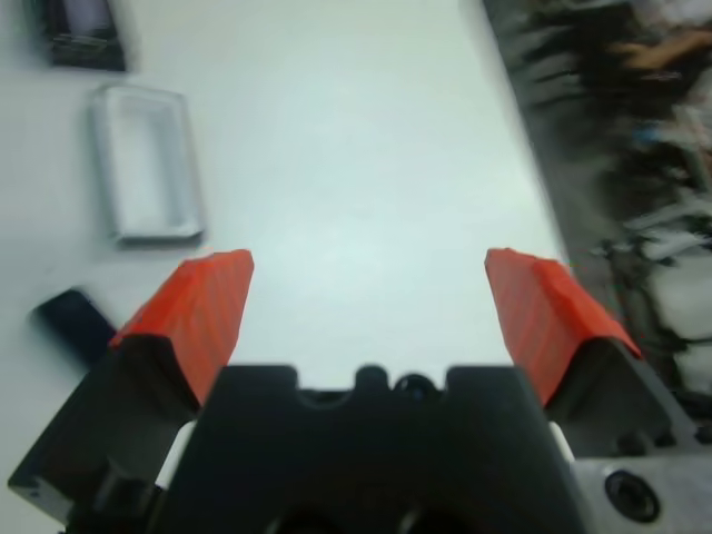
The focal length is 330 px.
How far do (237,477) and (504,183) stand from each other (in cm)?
54.0

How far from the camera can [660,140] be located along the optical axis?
2.69 meters

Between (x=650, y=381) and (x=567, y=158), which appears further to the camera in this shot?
(x=567, y=158)

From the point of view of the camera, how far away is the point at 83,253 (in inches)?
7.36

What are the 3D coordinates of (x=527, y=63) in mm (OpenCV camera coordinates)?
(1131, -1575, 2314)

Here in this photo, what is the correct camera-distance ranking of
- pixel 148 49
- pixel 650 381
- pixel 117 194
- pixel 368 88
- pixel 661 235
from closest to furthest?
pixel 650 381 → pixel 117 194 → pixel 148 49 → pixel 368 88 → pixel 661 235

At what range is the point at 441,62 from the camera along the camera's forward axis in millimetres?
478

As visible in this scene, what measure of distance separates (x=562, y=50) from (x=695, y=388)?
2728 mm

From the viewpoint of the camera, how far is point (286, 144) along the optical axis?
11.30 inches

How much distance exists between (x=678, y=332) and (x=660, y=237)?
81.6cm

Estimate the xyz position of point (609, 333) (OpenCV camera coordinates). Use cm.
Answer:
(5.3, 1.0, 7.2)

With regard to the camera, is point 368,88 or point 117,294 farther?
point 368,88

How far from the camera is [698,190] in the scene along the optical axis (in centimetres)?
258.7

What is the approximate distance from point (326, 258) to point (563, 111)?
2907 mm

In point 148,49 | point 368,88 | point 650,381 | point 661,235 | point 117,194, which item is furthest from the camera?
point 661,235

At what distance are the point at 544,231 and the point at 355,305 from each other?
40.5 cm

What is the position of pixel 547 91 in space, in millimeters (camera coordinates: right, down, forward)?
(1310, -1421, 2386)

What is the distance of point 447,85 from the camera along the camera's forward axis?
0.47 meters

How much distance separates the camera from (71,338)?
16.1 centimetres

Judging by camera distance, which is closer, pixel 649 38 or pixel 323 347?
pixel 323 347

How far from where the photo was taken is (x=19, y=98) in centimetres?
18.5

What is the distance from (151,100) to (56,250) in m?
0.11

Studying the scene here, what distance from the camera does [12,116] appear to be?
181mm
